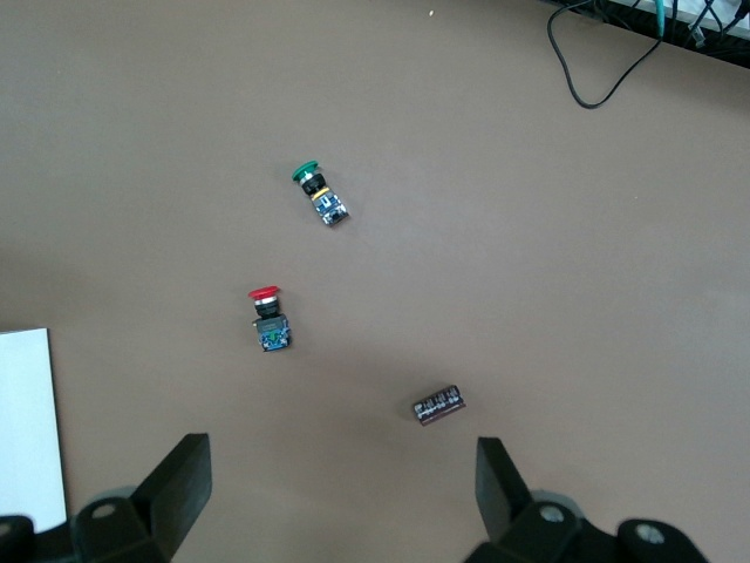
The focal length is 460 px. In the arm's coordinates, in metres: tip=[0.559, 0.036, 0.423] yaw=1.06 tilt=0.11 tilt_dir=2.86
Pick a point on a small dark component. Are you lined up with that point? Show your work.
Small dark component: at (447, 401)
Where the gripper would land: (375, 326)
Error right in the image ≈ 0.088 m
Error up in the image ≈ -0.094 m
Image right, in the arm's axes = (cos(yaw), sin(yaw)) = (cos(1.06), sin(1.06)) = (0.489, 0.872)
Image up, in the arm's axes = (-sin(yaw), cos(yaw)) = (-0.872, 0.489)
Move = error right · image right + error up · image up = 0.088 · (0.489, 0.872) + (-0.094) · (-0.872, 0.489) = (0.125, 0.031) m
Target = tip + move = (0.559, 0.036) + (0.125, 0.031) = (0.684, 0.067) m
Distance to move = √(0.125² + 0.031²) = 0.129 m
Lined up (within 0.02 m)? 0.129 ≥ 0.02, so no
